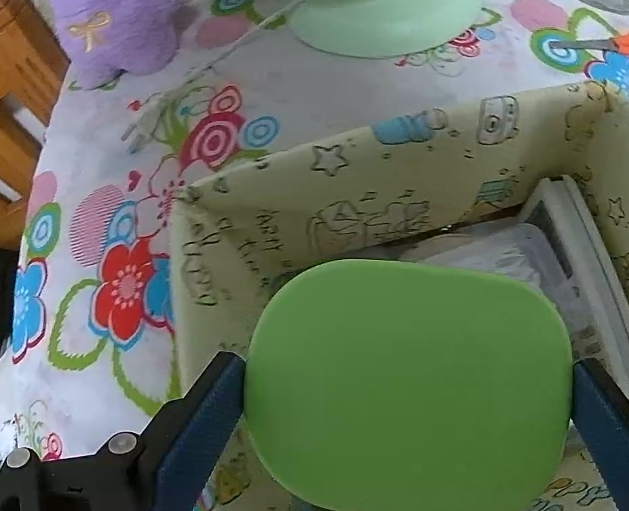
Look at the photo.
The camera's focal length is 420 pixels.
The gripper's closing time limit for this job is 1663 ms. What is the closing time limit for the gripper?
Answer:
The gripper's closing time limit is 1663 ms.
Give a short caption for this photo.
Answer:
A gripper holds a rounded green object over a pale yellow bin on a table.
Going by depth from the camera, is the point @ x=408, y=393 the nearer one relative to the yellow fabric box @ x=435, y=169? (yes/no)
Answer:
Yes
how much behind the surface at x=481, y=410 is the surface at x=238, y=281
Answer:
Approximately 3 inches
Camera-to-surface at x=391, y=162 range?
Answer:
Approximately 6 inches
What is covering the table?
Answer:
The table has a white cloth with colourful flowers and circles on it.
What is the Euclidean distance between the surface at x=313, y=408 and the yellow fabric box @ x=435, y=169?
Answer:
Approximately 4 inches
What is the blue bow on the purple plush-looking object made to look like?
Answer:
The bow is gold, not blue.
